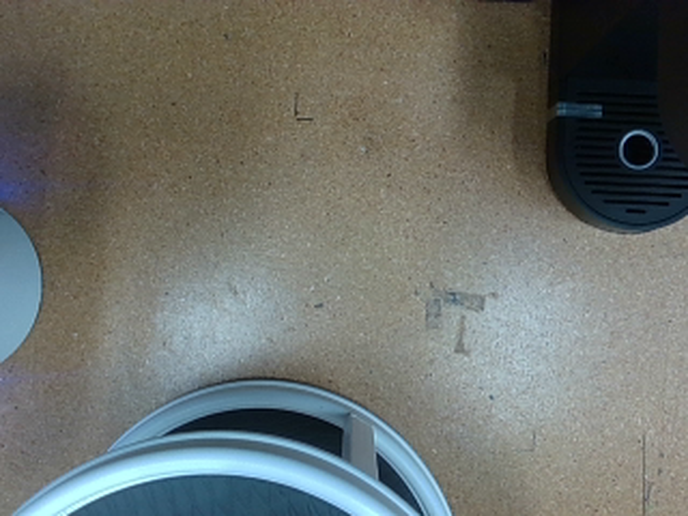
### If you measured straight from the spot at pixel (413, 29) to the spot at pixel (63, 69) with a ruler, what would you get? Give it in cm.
27.4cm

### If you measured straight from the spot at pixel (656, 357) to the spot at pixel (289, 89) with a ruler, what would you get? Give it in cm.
35.1cm

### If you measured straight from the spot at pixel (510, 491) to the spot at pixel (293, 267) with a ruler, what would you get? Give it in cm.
24.0cm

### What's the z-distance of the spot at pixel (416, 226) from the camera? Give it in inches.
20.1in

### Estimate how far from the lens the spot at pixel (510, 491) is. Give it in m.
0.508m

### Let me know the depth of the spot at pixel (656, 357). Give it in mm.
508mm

